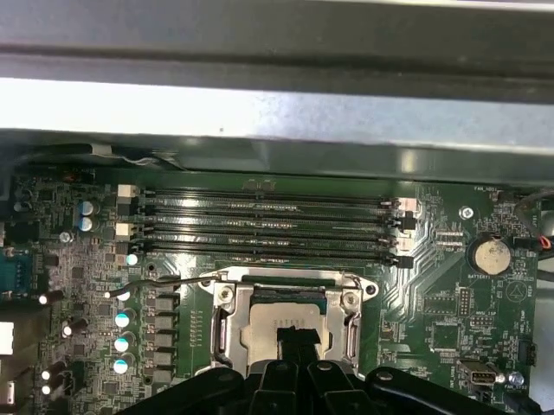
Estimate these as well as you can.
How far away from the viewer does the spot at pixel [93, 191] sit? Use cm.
20 centimetres
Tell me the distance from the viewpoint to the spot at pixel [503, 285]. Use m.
0.20 metres
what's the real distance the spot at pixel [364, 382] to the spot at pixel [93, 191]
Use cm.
18 centimetres
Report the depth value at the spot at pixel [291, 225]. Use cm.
20 centimetres
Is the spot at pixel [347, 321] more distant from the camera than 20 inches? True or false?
false
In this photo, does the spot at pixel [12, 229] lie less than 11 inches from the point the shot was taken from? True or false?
true
